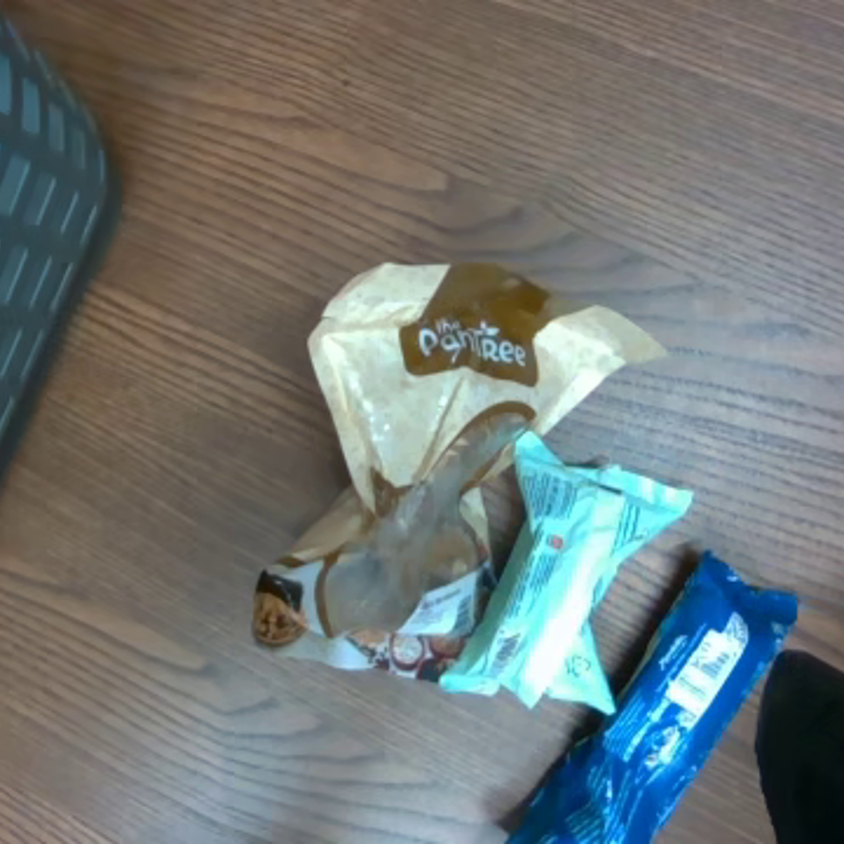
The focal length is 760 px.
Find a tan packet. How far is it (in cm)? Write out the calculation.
Pixel: (458, 359)
Endpoints: (278, 649), (526, 282)
Size in the image = sqrt((526 - 278)^2 + (649 - 282)^2) = 443 px
True size: about 18.6 cm
Distance from the camera = focal length * true size / size in the image = 760 * 18.6 / 443 = 31.9 cm
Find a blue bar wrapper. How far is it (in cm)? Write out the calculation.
Pixel: (610, 795)
Endpoints: (622, 698), (705, 756)
Size in the image = sqrt((705 - 622)^2 + (756 - 698)^2) = 101 px
True size: about 4.3 cm
Distance from the camera = focal length * true size / size in the image = 760 * 4.3 / 101 = 32.4 cm
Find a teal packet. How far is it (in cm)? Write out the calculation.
Pixel: (599, 507)
Endpoints: (520, 699), (605, 467)
Size in the image = sqrt((605 - 520)^2 + (699 - 467)^2) = 247 px
True size: about 11.2 cm
Distance from the camera = focal length * true size / size in the image = 760 * 11.2 / 247 = 34.5 cm
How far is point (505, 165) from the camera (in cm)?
37.8
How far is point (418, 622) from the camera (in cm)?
33.2
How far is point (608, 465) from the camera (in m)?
0.374
